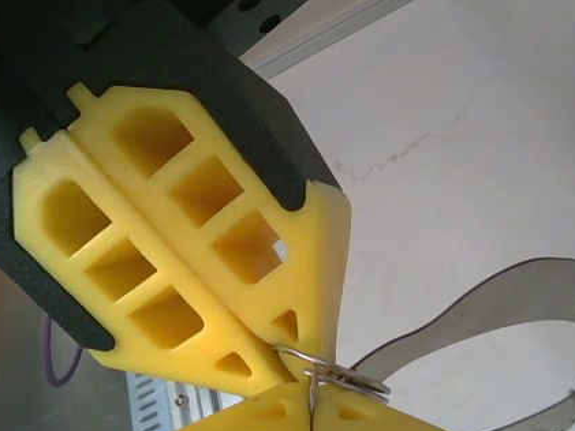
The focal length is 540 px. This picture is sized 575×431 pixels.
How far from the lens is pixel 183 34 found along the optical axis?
3.19 inches

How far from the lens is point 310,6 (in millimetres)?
719

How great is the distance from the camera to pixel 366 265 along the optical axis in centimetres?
47.8

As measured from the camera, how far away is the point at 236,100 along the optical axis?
0.083 metres

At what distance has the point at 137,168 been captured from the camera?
0.286ft

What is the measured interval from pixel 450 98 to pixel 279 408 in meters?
0.506

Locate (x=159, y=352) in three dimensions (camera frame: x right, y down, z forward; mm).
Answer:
(-23, 24, 95)

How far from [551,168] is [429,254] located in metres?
0.130

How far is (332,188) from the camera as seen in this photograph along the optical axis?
0.094 meters

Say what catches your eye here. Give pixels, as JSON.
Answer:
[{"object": "keyring", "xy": [541, 284]}]

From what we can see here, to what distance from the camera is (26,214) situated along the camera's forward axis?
3.52 inches

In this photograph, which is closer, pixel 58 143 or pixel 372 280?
pixel 58 143

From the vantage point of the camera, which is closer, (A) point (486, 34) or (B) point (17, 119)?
(B) point (17, 119)

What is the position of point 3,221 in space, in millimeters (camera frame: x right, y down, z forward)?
(-47, 1, 90)

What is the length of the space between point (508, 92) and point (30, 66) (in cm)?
50.9

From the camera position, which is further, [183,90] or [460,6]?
[460,6]

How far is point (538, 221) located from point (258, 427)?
1.379ft

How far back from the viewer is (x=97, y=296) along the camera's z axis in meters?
0.093
